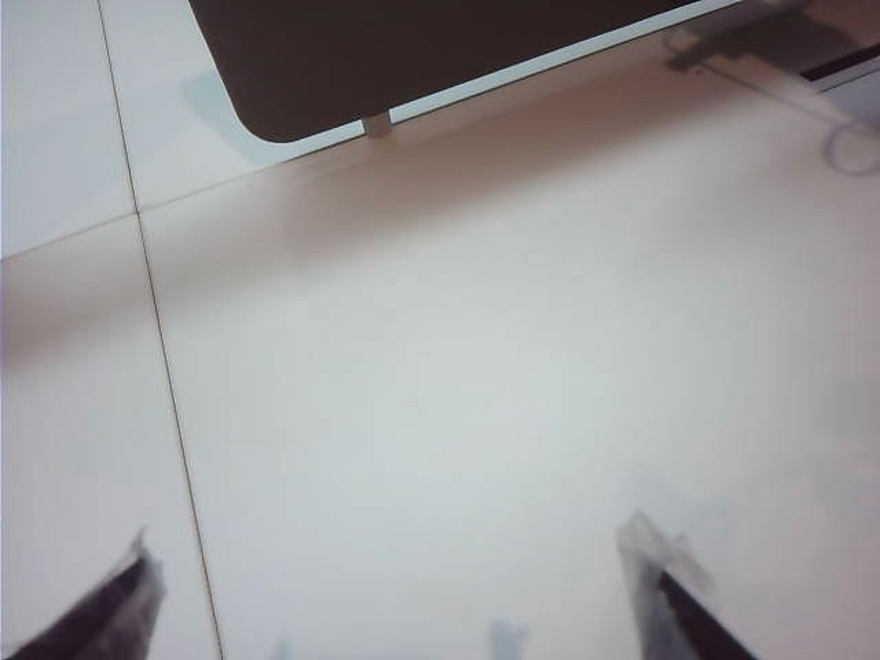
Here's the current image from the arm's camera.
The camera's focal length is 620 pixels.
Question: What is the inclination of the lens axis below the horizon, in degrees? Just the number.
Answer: 51

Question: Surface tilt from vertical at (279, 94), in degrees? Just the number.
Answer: 2

